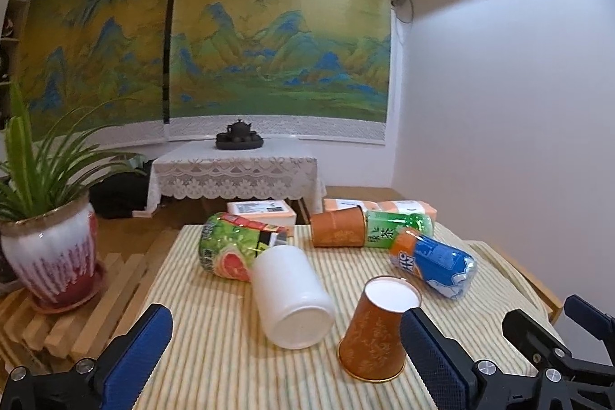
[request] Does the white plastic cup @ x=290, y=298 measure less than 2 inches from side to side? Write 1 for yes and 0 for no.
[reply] 0
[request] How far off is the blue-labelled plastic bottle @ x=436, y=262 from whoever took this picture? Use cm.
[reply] 33.6 centimeters.
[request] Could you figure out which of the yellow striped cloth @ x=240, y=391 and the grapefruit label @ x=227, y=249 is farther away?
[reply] The grapefruit label.
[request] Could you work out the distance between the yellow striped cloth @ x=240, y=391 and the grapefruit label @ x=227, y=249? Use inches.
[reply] 6.7 inches.
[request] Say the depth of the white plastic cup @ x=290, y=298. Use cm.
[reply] 24.3 centimeters.
